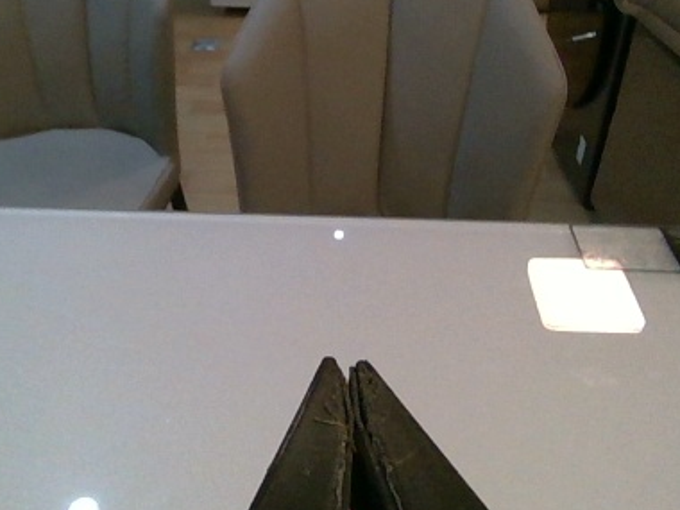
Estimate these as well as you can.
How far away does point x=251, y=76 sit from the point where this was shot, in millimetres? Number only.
932
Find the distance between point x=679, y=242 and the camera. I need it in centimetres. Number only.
79.3
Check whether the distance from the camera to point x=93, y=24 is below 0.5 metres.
No.
